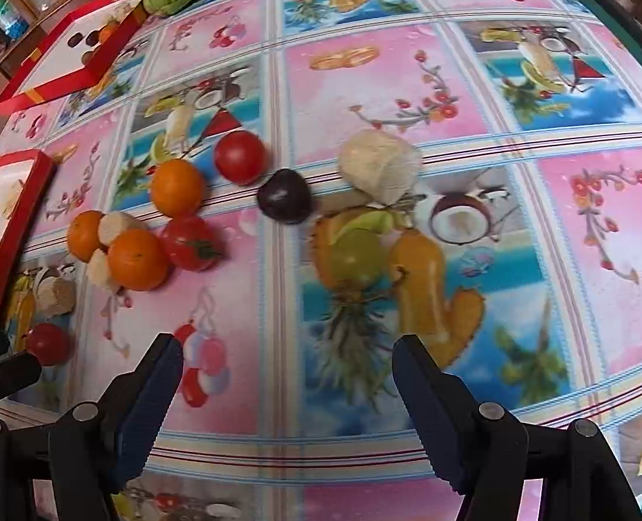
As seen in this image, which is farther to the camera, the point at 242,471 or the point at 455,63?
the point at 455,63

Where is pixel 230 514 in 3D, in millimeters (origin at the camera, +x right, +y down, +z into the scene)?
(-39, 121, 135)

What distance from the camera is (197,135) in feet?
0.796

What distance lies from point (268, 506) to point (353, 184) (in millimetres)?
161

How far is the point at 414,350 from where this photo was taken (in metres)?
0.104

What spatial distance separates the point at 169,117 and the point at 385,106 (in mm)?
173

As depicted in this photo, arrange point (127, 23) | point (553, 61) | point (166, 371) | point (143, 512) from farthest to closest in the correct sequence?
point (127, 23), point (553, 61), point (143, 512), point (166, 371)

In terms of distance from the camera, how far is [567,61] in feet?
0.658

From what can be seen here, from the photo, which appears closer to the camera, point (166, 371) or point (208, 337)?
point (166, 371)

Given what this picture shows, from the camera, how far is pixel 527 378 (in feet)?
0.446

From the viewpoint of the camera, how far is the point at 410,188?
7.44 inches

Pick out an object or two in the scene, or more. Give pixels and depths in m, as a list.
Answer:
- green grape [355, 250]: 0.159 m

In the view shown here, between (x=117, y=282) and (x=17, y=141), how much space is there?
0.362 m

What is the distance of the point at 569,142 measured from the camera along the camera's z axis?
177mm

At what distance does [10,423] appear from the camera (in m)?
0.179

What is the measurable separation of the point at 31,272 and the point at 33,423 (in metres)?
0.130

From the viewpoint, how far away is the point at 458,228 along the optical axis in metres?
0.174

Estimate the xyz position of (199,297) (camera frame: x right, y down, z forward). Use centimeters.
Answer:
(-6.7, 2.1, 19.0)
